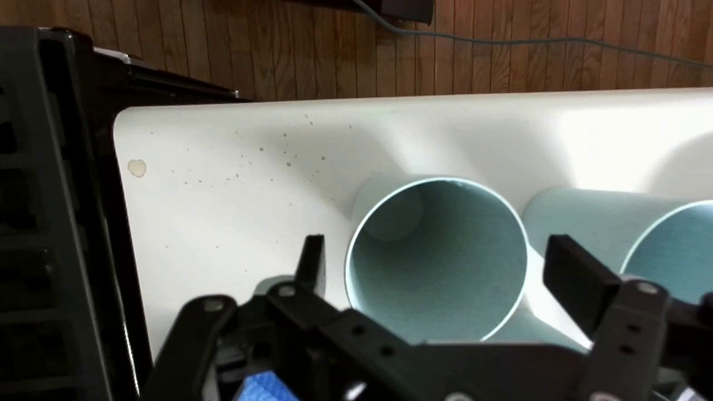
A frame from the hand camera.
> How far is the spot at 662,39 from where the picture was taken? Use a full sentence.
The range from the camera to the spot at 662,39 is 131 cm.
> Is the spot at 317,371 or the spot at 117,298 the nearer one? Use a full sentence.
Of the two, the spot at 317,371 and the spot at 117,298, the one nearest the camera is the spot at 317,371.
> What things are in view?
Pale blue-green cups on a white surface, a black gripper, a black slatted object, a bit of blue material, a dark cable and a wooden floor.
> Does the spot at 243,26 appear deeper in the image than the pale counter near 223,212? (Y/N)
Y
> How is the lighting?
Bright, with glare and soft shadows on the white surface
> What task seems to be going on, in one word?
Grasping
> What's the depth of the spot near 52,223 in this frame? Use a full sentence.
The camera is separated from the spot near 52,223 by 26 cm.
